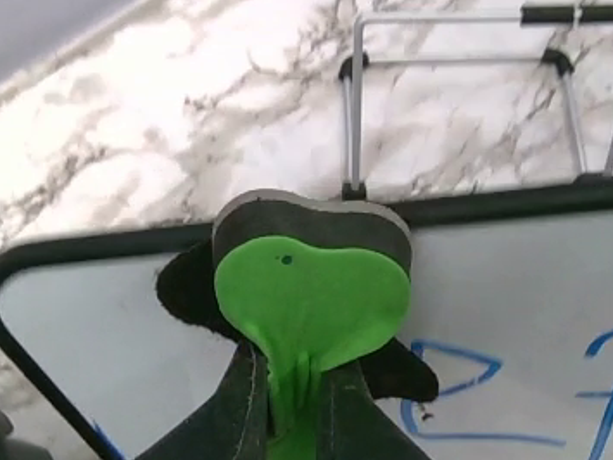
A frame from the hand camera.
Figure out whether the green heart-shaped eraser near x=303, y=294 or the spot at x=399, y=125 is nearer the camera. the green heart-shaped eraser near x=303, y=294
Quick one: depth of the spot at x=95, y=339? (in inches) 7 in
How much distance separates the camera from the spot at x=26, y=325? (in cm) 16 cm
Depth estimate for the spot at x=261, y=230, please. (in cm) 12 cm
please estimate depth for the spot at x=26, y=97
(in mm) 477 mm
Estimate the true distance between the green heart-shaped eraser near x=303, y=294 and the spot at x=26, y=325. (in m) 0.08 m
